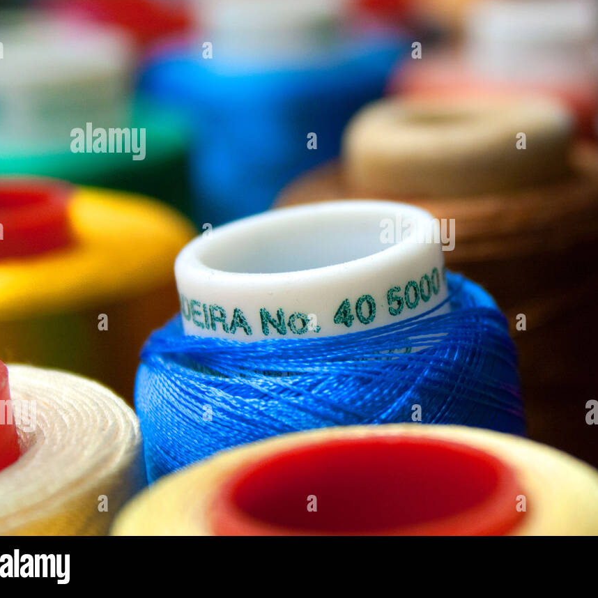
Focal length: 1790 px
Input: what depth is the shiny blue thread at [327, 381] at
Output: approximately 24.8 centimeters
